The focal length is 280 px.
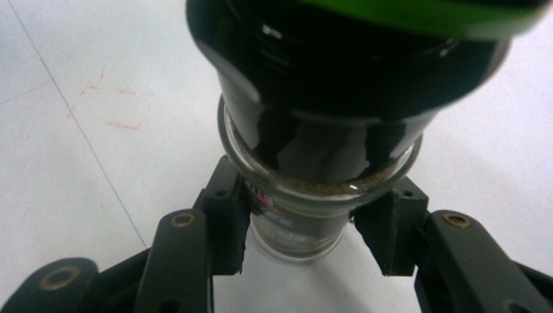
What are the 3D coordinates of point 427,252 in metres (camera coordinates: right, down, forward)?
(0.035, 0.022, 0.066)

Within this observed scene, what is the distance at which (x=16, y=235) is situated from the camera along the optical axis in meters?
0.123

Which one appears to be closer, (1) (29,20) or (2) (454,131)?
(2) (454,131)

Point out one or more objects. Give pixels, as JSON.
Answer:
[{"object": "small glass jar", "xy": [307, 215]}]

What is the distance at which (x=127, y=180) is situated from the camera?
135 millimetres

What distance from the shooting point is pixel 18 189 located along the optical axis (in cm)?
13.3

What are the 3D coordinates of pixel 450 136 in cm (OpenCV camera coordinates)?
(9.2, -1.0, 14.8)

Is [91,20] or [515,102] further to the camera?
[91,20]

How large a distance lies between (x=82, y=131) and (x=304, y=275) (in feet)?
0.439

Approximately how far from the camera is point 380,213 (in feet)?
0.256

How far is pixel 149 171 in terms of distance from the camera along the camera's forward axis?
0.138m

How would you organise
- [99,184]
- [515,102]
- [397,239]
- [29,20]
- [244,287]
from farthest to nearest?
[29,20] > [515,102] > [99,184] > [244,287] > [397,239]

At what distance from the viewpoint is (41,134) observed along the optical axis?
0.484 feet

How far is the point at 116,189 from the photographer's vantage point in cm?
13.3

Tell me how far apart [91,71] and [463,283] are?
201mm

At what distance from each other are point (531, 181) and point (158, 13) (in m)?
0.240

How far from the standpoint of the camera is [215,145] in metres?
0.145
